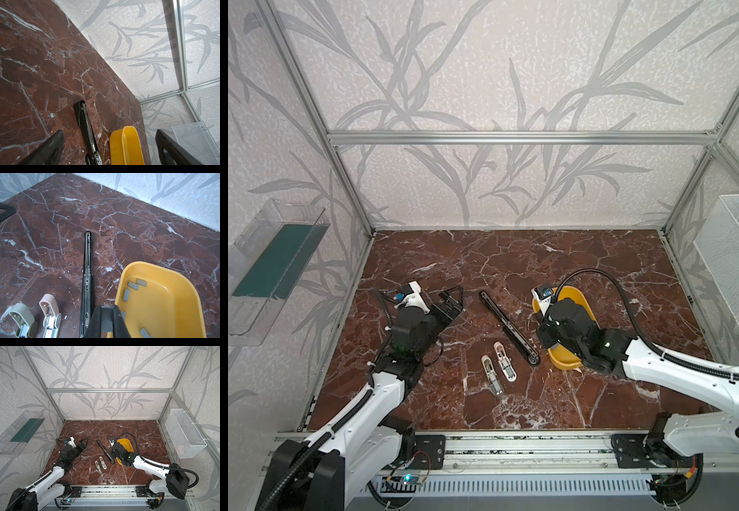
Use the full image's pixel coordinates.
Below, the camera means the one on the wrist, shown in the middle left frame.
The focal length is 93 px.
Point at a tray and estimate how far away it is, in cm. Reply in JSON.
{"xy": [155, 267], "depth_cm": 21.8}
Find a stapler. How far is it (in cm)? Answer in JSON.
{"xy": [88, 261], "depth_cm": 26.3}
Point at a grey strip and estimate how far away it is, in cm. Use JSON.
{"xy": [106, 326], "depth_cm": 7.9}
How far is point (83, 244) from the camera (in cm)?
32.1
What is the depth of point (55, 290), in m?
0.25
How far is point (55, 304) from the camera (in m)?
0.20
